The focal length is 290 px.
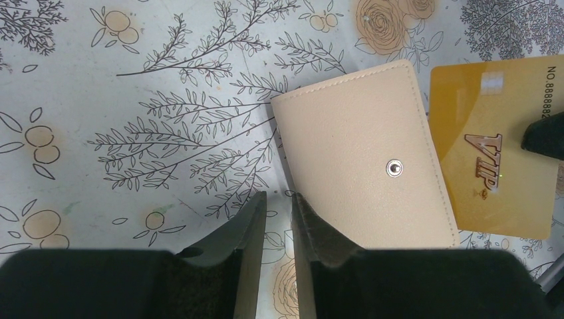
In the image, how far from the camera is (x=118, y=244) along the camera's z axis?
5.03 inches

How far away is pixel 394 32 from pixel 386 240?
13.5cm

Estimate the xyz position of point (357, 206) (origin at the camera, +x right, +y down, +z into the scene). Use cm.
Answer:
(3.7, 2.2, 14.4)

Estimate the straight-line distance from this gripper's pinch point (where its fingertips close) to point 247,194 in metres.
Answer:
0.017

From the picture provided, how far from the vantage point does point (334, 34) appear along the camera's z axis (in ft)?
0.565

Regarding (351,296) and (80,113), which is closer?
(351,296)

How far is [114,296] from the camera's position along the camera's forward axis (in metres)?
0.030

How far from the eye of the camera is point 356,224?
14.5cm

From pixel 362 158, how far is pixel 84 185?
129mm

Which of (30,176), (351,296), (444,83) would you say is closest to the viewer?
(351,296)

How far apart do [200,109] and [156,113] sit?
2.0 centimetres

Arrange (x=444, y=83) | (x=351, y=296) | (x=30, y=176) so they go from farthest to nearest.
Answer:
(x=444, y=83) → (x=30, y=176) → (x=351, y=296)

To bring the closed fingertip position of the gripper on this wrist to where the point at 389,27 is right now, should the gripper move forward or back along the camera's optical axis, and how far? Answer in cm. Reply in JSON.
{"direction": "forward", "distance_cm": 3.9}

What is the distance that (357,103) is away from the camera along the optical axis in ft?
0.469

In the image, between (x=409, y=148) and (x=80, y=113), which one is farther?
(x=409, y=148)

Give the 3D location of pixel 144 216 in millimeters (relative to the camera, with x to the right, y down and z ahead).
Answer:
(-64, 25, 132)

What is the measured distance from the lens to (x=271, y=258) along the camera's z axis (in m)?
0.153

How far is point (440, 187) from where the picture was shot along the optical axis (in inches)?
5.80

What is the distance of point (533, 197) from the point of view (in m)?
0.135

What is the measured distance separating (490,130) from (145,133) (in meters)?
0.166

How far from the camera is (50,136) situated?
12.0 centimetres

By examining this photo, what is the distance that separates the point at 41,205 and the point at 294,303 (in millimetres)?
129

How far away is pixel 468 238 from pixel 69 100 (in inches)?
10.13

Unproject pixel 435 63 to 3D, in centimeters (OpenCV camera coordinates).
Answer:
(10.8, -7.1, 20.2)

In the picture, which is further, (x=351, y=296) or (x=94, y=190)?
(x=94, y=190)

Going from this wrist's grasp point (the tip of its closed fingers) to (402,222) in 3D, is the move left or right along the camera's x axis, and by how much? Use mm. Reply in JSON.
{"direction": "right", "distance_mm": 63}

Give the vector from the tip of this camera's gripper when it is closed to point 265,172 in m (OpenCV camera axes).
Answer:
(-0.007, -0.013, 0.005)
